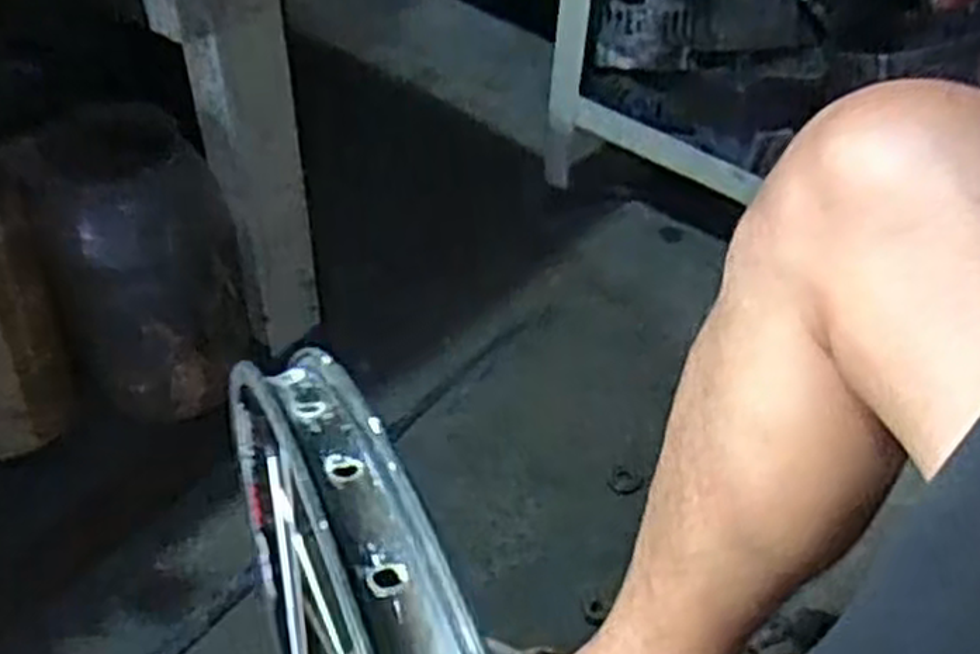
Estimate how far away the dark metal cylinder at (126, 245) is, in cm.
85.7
